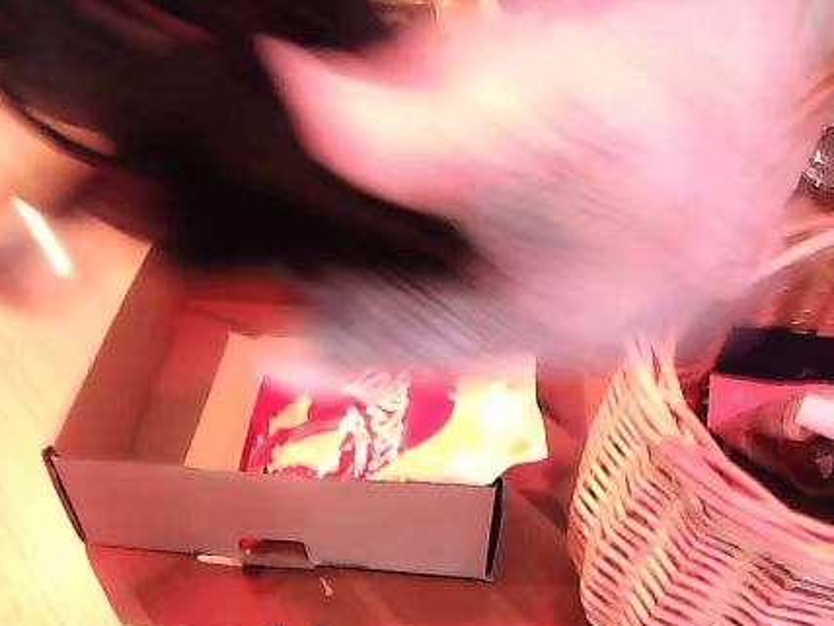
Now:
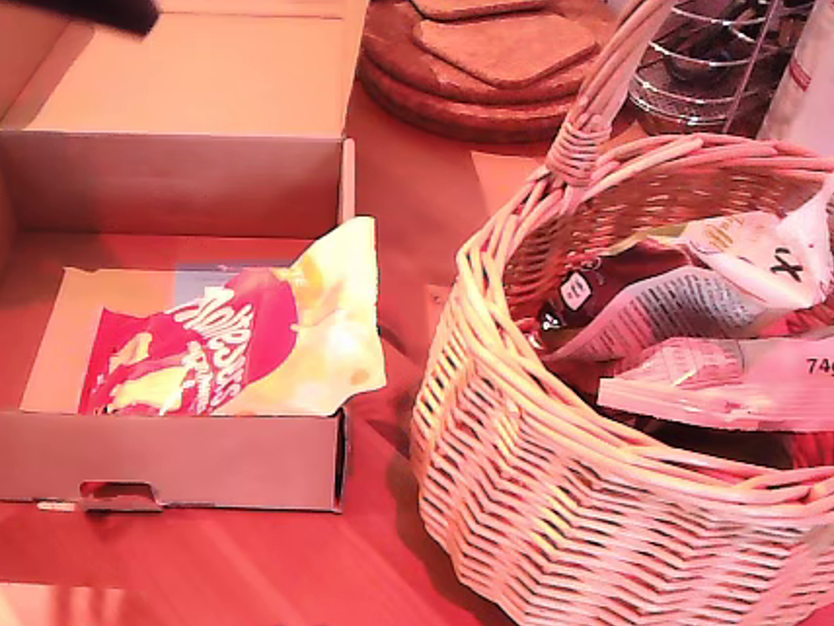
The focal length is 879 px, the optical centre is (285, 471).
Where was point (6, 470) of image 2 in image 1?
[174, 524]
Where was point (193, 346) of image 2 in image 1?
[352, 411]
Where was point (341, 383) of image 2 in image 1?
[501, 453]
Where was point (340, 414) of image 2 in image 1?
[498, 484]
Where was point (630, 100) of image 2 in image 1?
[800, 175]
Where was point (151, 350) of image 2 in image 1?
[310, 414]
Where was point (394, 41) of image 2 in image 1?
hidden
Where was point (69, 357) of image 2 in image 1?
[231, 419]
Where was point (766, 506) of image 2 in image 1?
out of view
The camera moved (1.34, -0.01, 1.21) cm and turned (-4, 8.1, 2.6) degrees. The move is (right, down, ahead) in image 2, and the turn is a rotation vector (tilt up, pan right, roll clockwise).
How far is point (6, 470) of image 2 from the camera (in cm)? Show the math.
Same point in image 1: (174, 524)
Lens distortion: small
Without the rotation = (174, 524) rotated by (4, -8.1, -2.6) degrees = (46, 471)
Disparity in x = 46 - 6 = 40 px
Pixels from centre = 46 - 285 = -239 px
Depth = (focal length * move right - pixels from centre * move ahead) / disparity = (879 * 1.34 - (-239) * 1.21) / 40 = (1177.86 - (-289.19)) / 40 = 1467.05 / 40 = 36.7 cm
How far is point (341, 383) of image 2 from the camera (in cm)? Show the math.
Same point in image 1: (501, 453)
Lens distortion: small
Without the rotation = (501, 453) rotated by (4, -8.1, -2.6) degrees = (371, 386)
Disparity in x = 371 - 341 = 30 px
Pixels from centre = 371 - 285 = 86 px
Depth = (focal length * move right - pixels from centre * move ahead) / disparity = (879 * 1.34 - 86 * 1.21) / 30 = (1177.86 - 104.06) / 30 = 1073.8 / 30 = 35.8 cm
